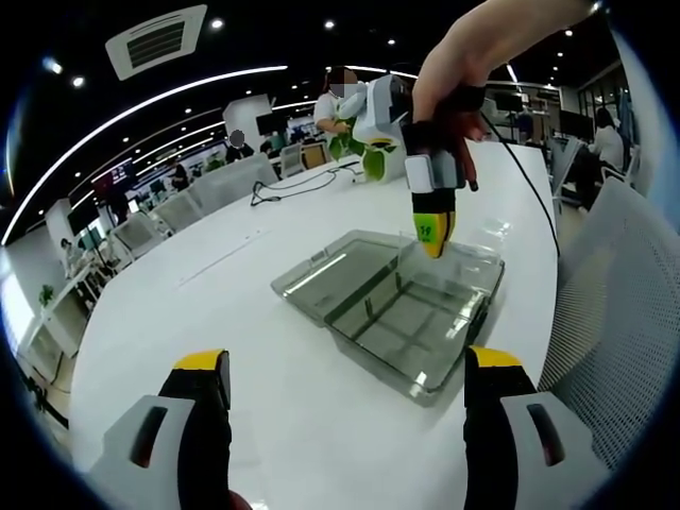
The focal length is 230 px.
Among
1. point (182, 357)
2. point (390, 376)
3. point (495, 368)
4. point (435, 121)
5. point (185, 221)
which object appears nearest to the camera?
point (495, 368)

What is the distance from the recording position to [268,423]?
149 millimetres

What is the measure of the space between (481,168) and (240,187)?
3.677 ft

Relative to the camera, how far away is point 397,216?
0.450 m

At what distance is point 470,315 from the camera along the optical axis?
20.6 cm

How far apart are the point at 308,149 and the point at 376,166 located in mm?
3784

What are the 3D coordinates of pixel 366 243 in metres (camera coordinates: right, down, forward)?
(0.030, -0.015, 0.331)

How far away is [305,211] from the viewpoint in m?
0.590

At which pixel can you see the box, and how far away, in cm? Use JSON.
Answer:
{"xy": [381, 318], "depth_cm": 23.5}

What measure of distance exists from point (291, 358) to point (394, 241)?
0.198 meters

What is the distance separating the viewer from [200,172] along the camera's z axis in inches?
177.86

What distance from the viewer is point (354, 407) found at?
0.156 m

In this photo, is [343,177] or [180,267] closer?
[180,267]

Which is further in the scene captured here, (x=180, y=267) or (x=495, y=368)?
(x=180, y=267)

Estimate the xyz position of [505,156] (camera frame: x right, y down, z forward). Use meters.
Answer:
(0.797, -0.485, 0.835)

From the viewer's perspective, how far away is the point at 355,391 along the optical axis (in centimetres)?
16.9

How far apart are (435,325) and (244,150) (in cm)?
407.8

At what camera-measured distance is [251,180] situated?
108.9 cm
